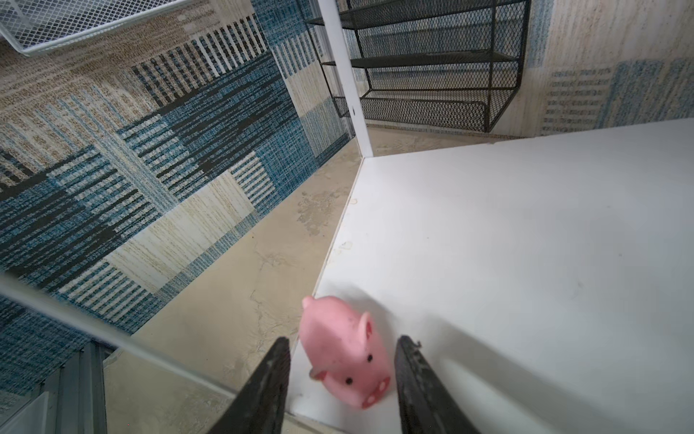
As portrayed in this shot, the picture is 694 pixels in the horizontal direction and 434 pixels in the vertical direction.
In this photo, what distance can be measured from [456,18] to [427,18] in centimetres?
5.2

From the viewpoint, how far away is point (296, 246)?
43.7 cm

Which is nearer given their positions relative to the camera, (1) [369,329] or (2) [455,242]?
(1) [369,329]

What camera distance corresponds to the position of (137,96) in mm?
394

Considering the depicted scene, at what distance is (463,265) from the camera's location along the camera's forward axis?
13.6cm

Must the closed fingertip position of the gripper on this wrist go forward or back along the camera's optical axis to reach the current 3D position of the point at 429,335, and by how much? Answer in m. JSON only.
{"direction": "forward", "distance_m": 0.023}

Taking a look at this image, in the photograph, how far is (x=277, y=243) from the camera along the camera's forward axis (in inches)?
18.04

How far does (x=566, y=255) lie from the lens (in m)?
0.122

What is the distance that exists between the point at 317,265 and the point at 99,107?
0.400 meters

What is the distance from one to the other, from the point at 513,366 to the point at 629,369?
0.036 meters

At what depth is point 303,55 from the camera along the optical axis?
57.3 centimetres

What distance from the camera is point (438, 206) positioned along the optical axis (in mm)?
171

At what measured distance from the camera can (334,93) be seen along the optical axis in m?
0.660

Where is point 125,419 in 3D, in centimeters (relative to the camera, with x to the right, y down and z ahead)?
(-28.2, 25.0, 31.7)

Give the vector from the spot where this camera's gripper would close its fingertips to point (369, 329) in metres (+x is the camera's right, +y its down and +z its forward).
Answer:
(0.013, -0.003, 0.012)

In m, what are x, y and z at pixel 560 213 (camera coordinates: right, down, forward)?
(0.123, 0.000, 0.138)

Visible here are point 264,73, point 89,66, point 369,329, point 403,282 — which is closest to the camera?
point 369,329

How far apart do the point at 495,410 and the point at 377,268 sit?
8.0cm

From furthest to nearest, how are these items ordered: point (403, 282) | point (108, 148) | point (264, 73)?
point (264, 73) → point (108, 148) → point (403, 282)

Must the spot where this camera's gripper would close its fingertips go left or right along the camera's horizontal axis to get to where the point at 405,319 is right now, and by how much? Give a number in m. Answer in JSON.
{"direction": "right", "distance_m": 0.033}

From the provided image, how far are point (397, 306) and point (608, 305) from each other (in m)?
0.088

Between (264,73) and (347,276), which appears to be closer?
(347,276)

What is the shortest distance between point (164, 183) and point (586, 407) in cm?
56.7

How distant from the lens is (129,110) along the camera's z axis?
0.393m

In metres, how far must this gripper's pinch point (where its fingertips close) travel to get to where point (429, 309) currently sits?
0.055

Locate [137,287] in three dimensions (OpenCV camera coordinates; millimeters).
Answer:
(-394, 132, 466)
